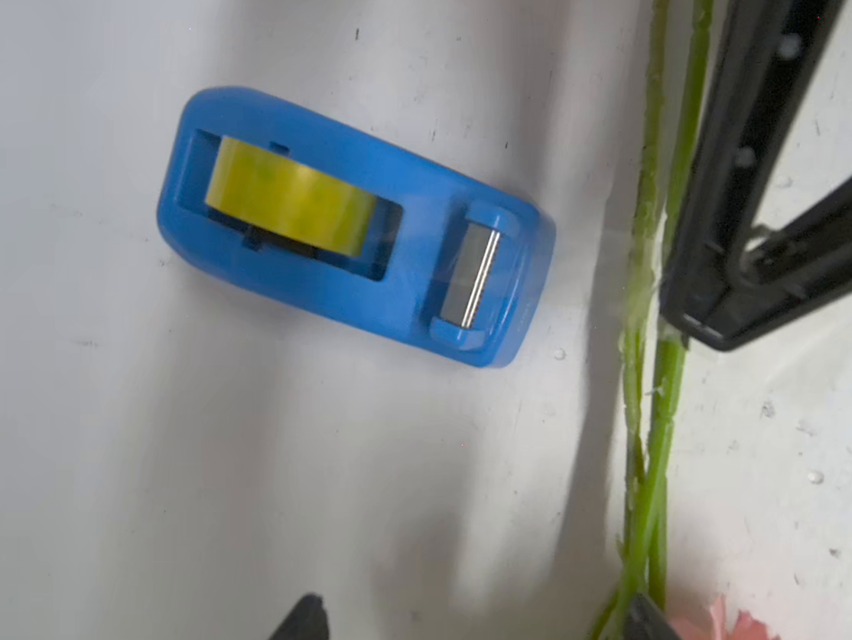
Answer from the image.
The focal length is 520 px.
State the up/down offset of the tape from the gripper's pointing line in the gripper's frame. Seen from the wrist camera, the tape sits off the gripper axis vertically, at 2.1 inches up.
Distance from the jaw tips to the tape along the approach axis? Only counting the approach direction, the tape is forward of the fingertip plane by 2.8 inches.
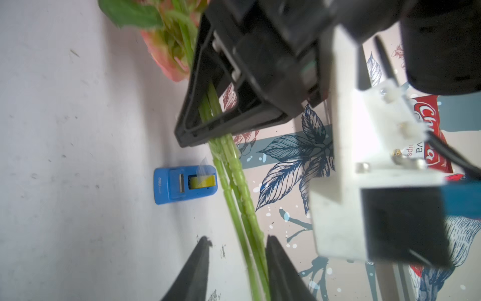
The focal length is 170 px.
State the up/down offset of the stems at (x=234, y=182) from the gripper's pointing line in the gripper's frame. Seen from the wrist camera, the stems at (x=234, y=182) sit off the gripper axis vertically, at 0.7 inches up.
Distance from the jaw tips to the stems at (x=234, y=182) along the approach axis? Only counting the approach direction, the stems at (x=234, y=182) are forward of the fingertip plane by 1.2 inches.
